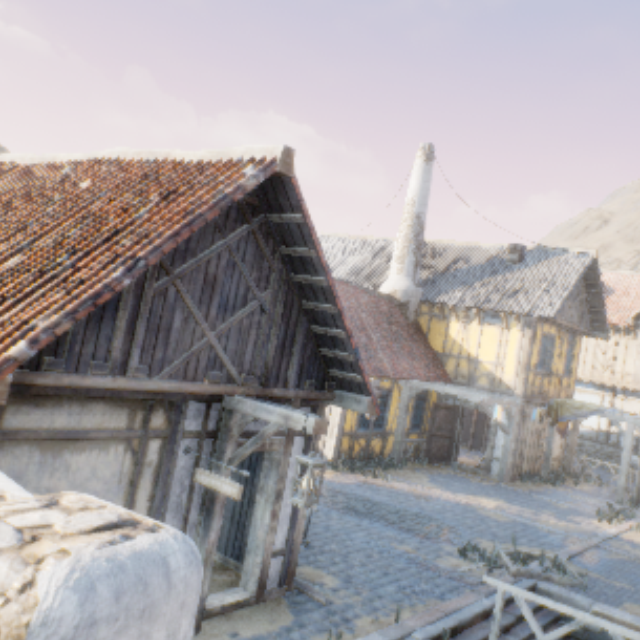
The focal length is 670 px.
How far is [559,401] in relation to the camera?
25503 millimetres

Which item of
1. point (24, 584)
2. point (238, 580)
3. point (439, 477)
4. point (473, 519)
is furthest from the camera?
point (439, 477)

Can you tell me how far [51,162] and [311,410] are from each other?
583 centimetres

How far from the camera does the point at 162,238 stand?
6784 mm

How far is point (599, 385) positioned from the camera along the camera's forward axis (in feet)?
112

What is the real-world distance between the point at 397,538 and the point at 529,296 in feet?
41.3

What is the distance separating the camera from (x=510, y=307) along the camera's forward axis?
943 inches

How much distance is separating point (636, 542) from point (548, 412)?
796 centimetres

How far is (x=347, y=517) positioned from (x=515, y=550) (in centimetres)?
368

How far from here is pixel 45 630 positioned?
1.82m

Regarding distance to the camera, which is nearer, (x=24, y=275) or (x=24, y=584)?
(x=24, y=584)

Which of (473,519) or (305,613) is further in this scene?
(473,519)

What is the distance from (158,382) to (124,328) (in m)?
0.80

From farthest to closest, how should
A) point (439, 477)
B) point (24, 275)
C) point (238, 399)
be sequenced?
1. point (439, 477)
2. point (238, 399)
3. point (24, 275)

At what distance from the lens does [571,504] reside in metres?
21.9

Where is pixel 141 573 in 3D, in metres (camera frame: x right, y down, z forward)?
(-0.53, 0.75, 2.09)

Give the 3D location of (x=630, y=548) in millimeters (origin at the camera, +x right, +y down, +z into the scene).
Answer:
(7948, 5774, 17399)

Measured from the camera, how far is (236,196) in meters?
7.36

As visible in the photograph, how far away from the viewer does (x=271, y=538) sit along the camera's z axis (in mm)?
10031

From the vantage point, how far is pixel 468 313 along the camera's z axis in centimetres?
2534

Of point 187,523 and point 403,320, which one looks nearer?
point 187,523

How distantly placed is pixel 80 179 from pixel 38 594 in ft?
28.2

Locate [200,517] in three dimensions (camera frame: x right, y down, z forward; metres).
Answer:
(-1.52, 2.49, 8.89)
